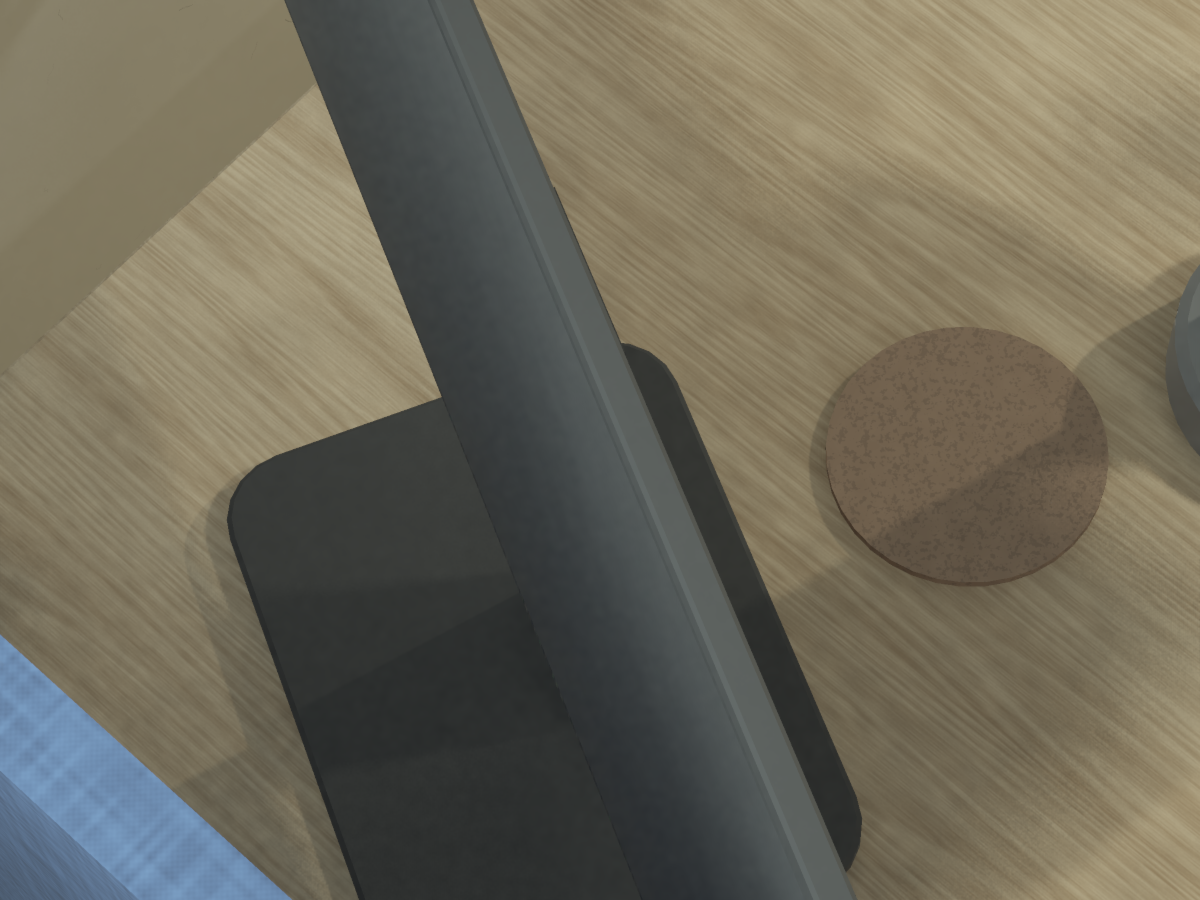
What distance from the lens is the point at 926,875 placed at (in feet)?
3.64

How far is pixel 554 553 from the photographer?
894 mm

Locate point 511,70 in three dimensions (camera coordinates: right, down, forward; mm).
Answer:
(-34, -145, 1249)

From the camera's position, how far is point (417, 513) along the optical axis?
1162 millimetres

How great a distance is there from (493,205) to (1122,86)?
53.9 centimetres

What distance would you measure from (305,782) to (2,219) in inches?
12.81

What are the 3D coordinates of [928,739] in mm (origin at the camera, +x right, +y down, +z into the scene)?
(113, 100, 1130)

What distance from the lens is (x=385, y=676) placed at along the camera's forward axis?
113.6 centimetres

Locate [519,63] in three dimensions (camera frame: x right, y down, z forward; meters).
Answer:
(-0.031, -0.148, 1.250)

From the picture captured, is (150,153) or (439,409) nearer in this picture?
(439,409)

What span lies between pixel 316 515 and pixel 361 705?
7.4 cm

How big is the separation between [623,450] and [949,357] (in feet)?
1.71

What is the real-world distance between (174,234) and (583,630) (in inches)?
15.37

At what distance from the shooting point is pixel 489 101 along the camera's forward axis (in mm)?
717

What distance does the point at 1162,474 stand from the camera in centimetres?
116.9

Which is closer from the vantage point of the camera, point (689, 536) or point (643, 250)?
point (689, 536)

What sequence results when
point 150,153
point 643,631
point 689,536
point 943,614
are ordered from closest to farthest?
point 689,536 < point 643,631 < point 943,614 < point 150,153

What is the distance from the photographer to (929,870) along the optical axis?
1111mm

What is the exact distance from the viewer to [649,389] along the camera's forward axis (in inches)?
46.43

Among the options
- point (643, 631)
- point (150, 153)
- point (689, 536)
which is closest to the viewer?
point (689, 536)

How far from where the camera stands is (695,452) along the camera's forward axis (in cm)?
116.8

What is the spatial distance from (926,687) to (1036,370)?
128 millimetres
